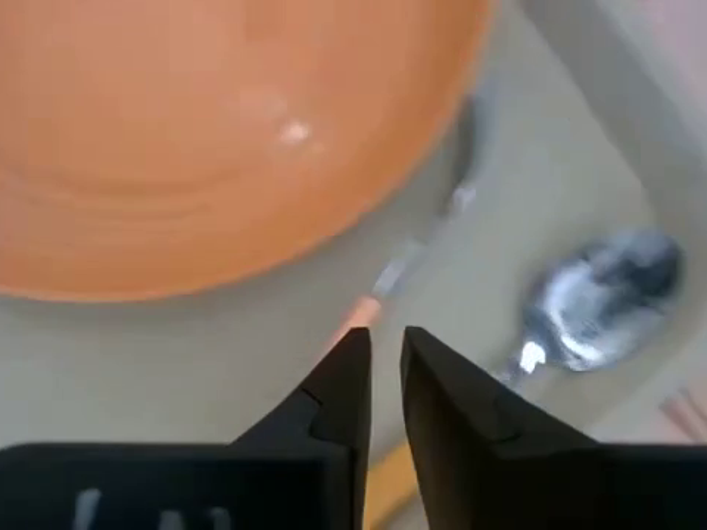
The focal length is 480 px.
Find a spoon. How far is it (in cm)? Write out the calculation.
Pixel: (597, 309)
Endpoints: (505, 362), (682, 256)
Span in the image = sqrt((682 - 505)**2 + (362 - 256)**2) = 206 px
True span ~ 8.1 cm
Depth = focal length * true span / span in the image = 480 * 8.1 / 206 = 18.9 cm
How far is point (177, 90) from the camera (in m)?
0.171
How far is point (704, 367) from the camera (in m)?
0.186
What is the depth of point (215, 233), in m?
0.157
